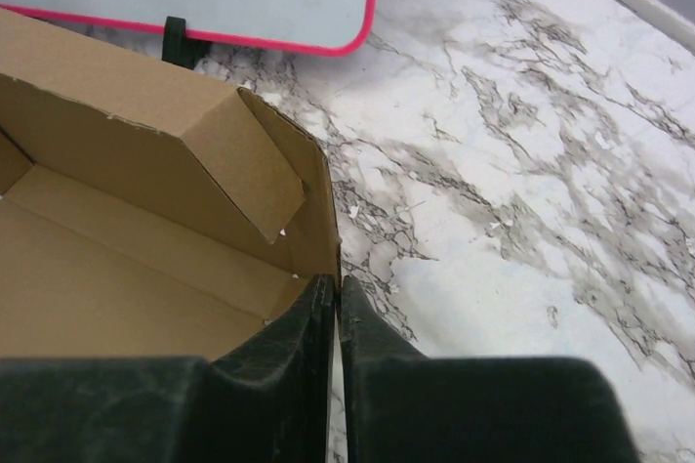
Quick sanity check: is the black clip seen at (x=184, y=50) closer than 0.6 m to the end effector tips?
yes
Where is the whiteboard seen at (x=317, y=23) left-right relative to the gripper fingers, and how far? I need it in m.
0.018 m left
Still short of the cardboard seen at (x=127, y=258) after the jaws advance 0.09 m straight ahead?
no
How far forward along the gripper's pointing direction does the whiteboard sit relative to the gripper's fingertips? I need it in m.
0.206 m
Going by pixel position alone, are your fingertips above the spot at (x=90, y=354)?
yes
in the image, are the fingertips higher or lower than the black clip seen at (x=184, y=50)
lower
